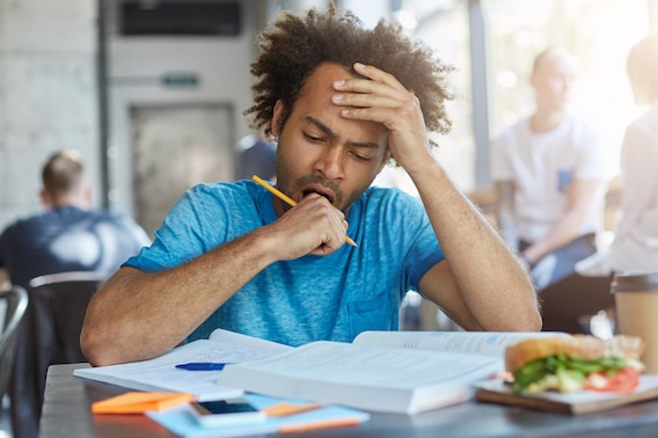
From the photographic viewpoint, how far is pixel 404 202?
170 cm

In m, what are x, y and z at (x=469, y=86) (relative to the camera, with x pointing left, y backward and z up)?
(-0.85, -5.86, 0.80)

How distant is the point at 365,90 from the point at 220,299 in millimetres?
434

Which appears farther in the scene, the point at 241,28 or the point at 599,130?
the point at 241,28

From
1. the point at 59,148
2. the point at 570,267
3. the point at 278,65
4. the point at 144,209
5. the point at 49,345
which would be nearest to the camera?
the point at 278,65

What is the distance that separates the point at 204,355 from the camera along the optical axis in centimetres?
115

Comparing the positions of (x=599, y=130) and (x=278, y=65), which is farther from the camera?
(x=599, y=130)

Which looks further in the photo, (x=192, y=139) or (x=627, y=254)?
(x=192, y=139)

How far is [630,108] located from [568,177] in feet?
2.51

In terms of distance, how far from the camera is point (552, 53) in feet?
12.6

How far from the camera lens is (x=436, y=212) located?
1.51 metres

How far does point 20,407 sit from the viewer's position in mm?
2764

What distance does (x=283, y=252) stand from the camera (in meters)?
1.36

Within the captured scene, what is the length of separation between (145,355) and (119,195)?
10.5 meters

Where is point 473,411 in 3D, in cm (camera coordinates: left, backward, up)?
(-11, -77, -15)

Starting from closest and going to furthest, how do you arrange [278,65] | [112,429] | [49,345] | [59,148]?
[112,429] < [278,65] < [49,345] < [59,148]

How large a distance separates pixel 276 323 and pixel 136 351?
330 millimetres

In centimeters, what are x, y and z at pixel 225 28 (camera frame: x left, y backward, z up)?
(127, -1192, 234)

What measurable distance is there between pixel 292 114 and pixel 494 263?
46cm

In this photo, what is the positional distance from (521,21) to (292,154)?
4.00 metres

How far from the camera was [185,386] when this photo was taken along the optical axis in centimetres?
91

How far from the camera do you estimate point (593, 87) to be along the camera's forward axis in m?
4.60

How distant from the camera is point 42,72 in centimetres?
688
